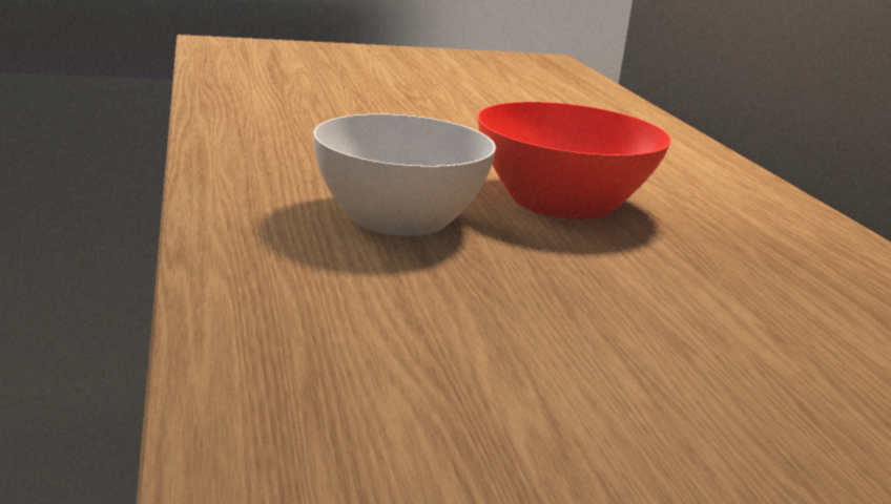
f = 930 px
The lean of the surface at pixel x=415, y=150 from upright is 22°.
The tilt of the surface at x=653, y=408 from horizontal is 0°.
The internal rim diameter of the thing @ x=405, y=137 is 13 cm.
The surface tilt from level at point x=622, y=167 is 72°.
